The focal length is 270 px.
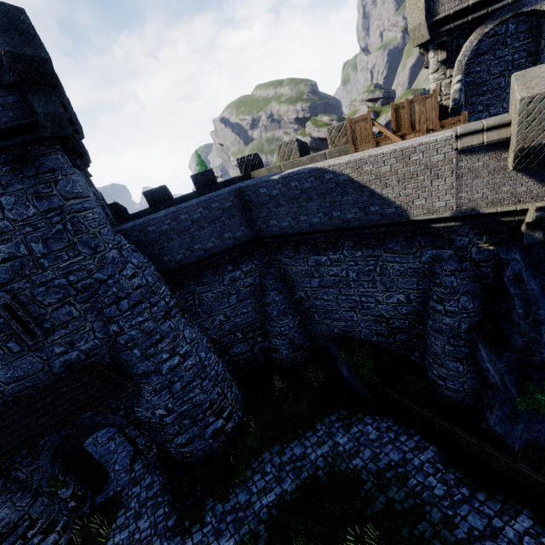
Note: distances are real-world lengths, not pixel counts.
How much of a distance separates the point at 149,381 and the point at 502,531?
12.3m

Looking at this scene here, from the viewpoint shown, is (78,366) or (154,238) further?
(154,238)

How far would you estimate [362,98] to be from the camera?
66812 mm

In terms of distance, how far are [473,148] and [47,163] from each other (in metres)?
13.1

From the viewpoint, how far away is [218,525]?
33.6 feet

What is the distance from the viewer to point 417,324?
40.7 feet

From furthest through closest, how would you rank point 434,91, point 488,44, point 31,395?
point 488,44
point 434,91
point 31,395

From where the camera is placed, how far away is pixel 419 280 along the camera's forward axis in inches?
448

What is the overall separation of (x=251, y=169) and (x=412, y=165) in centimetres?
994

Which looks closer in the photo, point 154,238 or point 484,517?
point 484,517

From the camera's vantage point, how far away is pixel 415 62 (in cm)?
7988

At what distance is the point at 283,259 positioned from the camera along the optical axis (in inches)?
559

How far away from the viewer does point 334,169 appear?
1016 centimetres

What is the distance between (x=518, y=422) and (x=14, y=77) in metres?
18.9

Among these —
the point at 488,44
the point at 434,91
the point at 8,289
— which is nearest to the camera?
the point at 8,289

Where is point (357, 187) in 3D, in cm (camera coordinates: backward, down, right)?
(-1011, -314, 314)

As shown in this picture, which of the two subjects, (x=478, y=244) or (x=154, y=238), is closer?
(x=478, y=244)

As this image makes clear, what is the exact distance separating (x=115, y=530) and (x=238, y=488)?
5363 millimetres

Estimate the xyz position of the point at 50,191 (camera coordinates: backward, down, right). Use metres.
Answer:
(-8.88, -2.65, -7.22)

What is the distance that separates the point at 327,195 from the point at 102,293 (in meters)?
9.35

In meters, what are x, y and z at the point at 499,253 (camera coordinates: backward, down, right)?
(-9.39, -0.66, 7.82)

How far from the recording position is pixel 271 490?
35.5ft

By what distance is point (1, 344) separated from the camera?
363 inches
